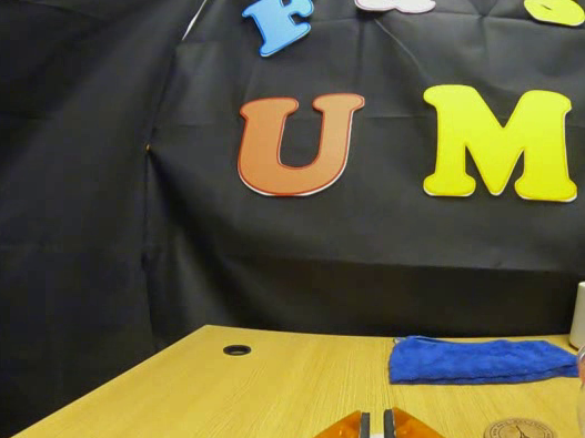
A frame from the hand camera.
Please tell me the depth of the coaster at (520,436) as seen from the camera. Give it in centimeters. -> About 24.2 cm
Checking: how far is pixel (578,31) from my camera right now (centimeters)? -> About 53.9 cm
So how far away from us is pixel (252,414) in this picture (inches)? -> About 13.9 in
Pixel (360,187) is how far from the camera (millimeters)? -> About 684 mm
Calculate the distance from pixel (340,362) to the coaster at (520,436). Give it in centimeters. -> About 31.6 cm
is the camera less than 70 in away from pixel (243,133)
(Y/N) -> Y
